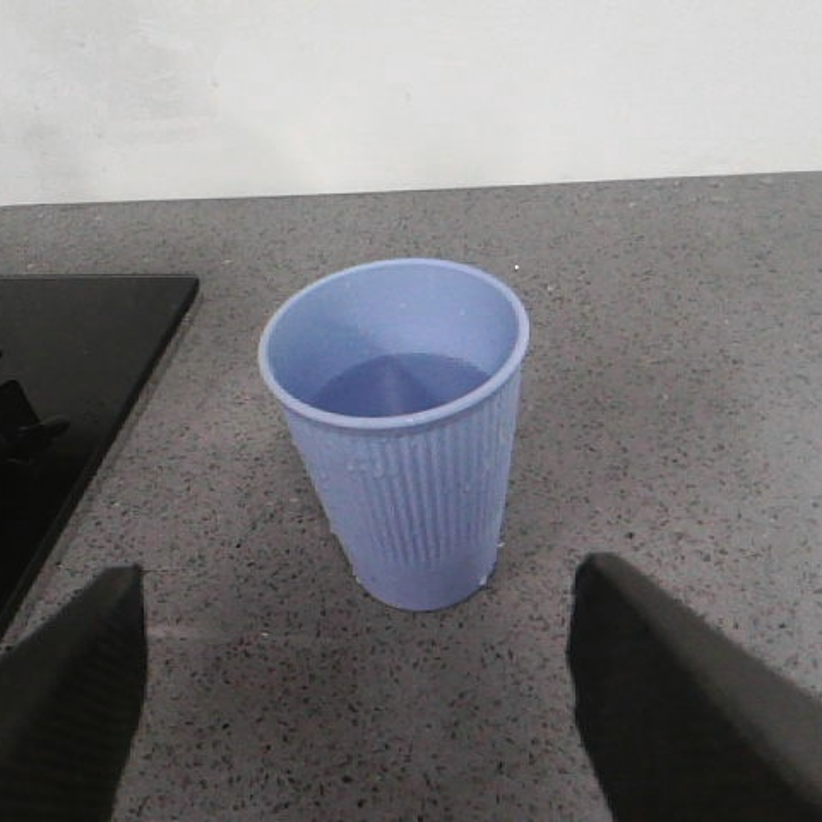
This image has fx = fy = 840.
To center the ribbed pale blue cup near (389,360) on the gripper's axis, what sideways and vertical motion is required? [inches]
right by 0.4 / down by 1.0

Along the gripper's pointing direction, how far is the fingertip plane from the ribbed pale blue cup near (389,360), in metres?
0.189

